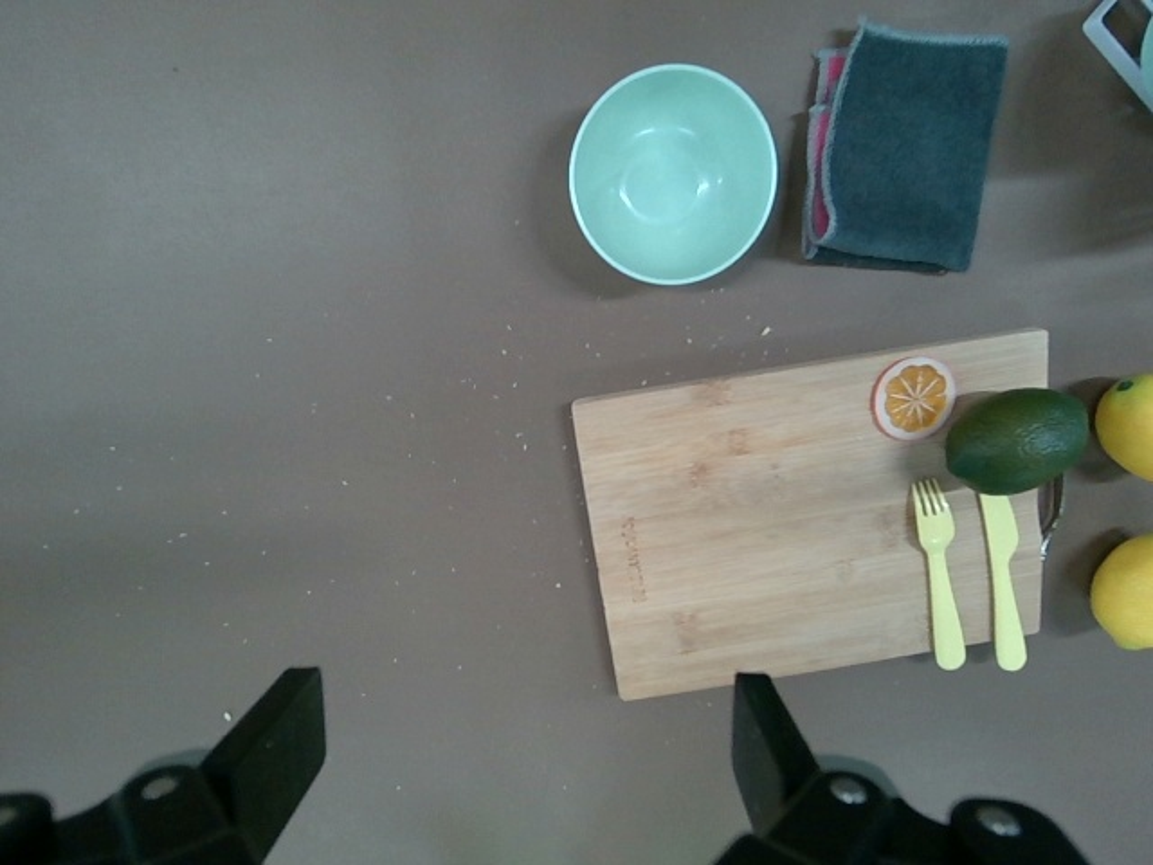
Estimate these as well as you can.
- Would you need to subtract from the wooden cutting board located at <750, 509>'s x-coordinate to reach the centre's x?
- Yes.
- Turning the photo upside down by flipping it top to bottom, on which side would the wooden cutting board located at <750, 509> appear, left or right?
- Right.
